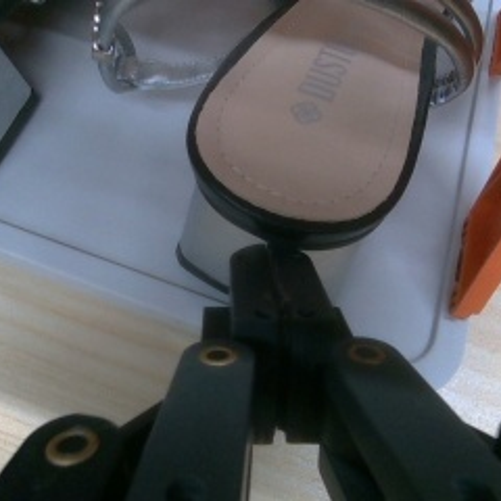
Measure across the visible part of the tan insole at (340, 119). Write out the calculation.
Actual size ≈ 3.8 cm
Edges: (233, 66), (406, 153)
Apparent size = √((406 - 233)² + (153 - 66)²) = 194 px
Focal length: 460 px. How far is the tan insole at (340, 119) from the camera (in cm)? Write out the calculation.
Depth = focal length · actual size / apparent size = 460 · 3.8 / 194 = 9.0 cm
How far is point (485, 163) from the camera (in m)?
0.170
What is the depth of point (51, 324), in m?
0.147
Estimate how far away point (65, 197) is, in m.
0.153
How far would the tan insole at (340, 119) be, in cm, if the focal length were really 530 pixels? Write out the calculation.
Depth = focal length · actual size / apparent size = 530 · 3.8 / 194 = 10.4 cm
